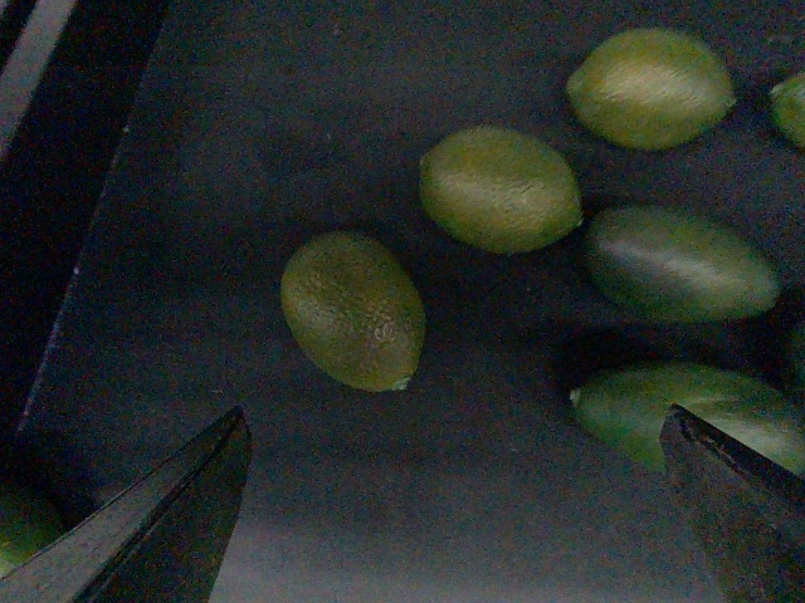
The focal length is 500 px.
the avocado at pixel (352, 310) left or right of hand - left
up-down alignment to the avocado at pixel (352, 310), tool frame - 4 centimetres down
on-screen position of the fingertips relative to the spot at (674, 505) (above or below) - above
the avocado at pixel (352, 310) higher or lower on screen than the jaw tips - higher
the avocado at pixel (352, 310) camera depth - 23 centimetres
